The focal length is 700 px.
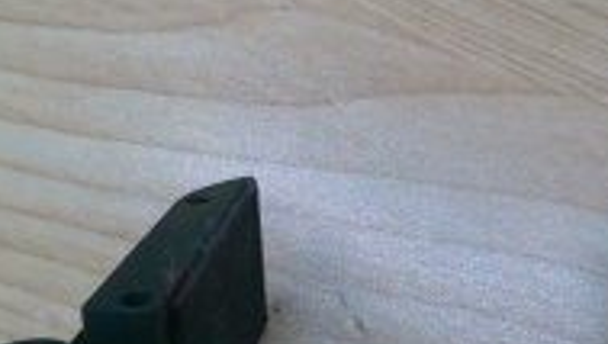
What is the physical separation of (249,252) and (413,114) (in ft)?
0.16

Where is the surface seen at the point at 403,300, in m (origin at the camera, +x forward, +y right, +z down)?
(0.106, 0.016, 0.020)

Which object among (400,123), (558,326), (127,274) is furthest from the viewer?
(400,123)

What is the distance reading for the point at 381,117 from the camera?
0.12m

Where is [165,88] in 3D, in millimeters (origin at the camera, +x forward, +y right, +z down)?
(134, -24, -15)

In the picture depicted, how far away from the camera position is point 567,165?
0.378 ft

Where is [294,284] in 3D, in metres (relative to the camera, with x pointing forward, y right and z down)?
(0.110, -0.001, 0.018)

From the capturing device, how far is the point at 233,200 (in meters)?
0.09

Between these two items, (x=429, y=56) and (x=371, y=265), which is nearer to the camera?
(x=371, y=265)

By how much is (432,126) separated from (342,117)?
16mm

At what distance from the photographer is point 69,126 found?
0.433ft

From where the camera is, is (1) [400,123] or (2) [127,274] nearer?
(2) [127,274]

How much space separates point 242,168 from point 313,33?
32 millimetres

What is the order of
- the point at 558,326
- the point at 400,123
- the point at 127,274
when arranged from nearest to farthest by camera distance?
the point at 127,274
the point at 558,326
the point at 400,123

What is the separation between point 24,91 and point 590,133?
0.10 metres

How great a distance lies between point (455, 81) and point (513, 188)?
0.95 inches

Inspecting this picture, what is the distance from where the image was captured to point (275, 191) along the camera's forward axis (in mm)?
120

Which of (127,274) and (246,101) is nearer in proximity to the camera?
(127,274)

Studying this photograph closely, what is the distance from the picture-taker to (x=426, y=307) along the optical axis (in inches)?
4.16

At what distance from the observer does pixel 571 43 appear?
0.13m

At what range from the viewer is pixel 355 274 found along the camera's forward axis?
11.0 cm

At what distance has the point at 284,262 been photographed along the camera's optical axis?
0.370 ft
